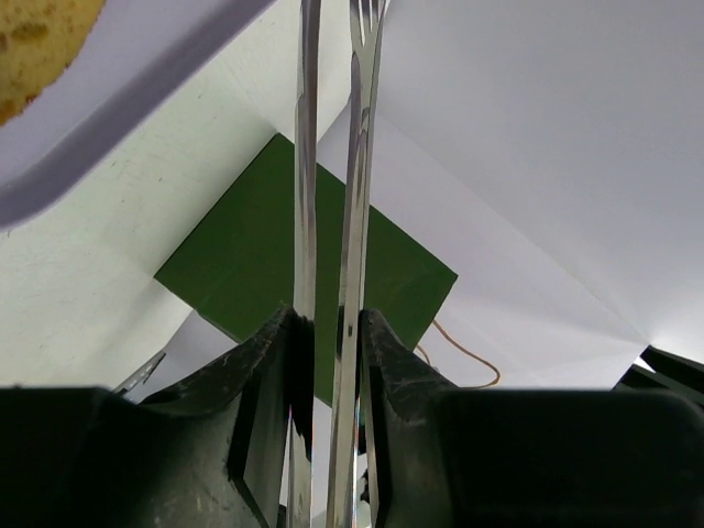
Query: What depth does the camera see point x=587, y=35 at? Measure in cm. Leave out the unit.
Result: 38.8
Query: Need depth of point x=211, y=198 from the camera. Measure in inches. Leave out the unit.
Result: 16.8
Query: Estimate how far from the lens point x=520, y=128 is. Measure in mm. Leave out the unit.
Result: 620
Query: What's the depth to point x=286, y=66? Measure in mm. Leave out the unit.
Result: 340
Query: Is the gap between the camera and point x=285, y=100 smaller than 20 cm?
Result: No.
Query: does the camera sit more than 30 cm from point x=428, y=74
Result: Yes.
